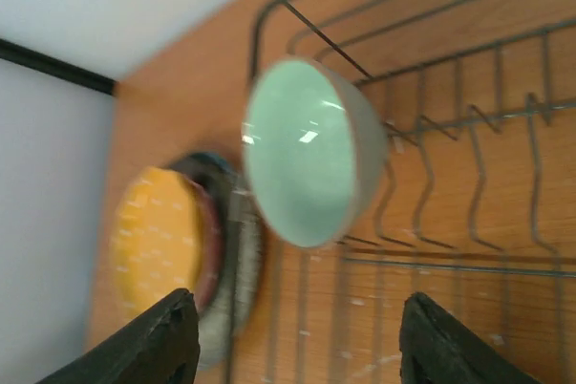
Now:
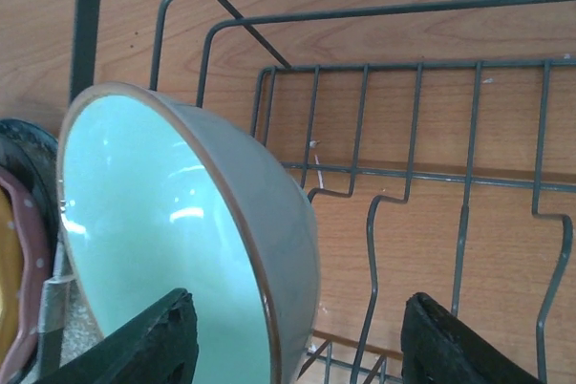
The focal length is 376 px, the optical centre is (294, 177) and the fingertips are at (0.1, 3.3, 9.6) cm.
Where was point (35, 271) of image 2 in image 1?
[212, 235]
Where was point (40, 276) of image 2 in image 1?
[214, 239]
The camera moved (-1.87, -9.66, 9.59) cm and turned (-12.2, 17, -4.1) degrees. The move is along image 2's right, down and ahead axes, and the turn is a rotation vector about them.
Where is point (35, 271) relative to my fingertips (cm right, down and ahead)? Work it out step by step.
In image 1: (212, 235)
Lens distortion: small
Without the rotation = (212, 235) rotated by (12.2, -17, 4.1) degrees = (83, 145)
Disparity in y = 145 - 271 = -126 px
Pixels from centre = 145 - 177 = -32 px
Depth = (focal length * move down - pixels from centre * move ahead) / disparity = (376 * (-9.66) - (-32) * 9.59) / (-126) = (-3632.16 - (-306.88)) / (-126) = -3325.28 / (-126) = 26.4 cm
Right of the camera ~ -18.5 cm
Down from the camera ~ 6.7 cm
From the fingertips = (right, down, depth) - fingertips = (-18.5, 6.7, 26.4) - (0.1, 3.3, 9.6) = (-18.6, 3.4, 16.8) cm
If I closed now, would that point be between the fingertips? no
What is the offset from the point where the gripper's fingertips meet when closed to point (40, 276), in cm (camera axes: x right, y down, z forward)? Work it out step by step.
In image 1: (214, 239)
Lens distortion: small
Without the rotation = (214, 239) rotated by (12.2, -17, 4.1) degrees = (85, 150)
Disparity in y = 150 - 276 = -126 px
Pixels from centre = 150 - 177 = -27 px
Depth = (focal length * move down - pixels from centre * move ahead) / disparity = (376 * (-9.66) - (-27) * 9.59) / (-126) = (-3632.16 - (-258.93)) / (-126) = -3373.23 / (-126) = 26.8 cm
Right of the camera ~ -18.5 cm
Down from the camera ~ 7.1 cm
From the fingertips = (right, down, depth) - fingertips = (-18.5, 7.1, 26.8) - (0.1, 3.3, 9.6) = (-18.6, 3.8, 17.2) cm
If I closed now, would that point be between the fingertips? no
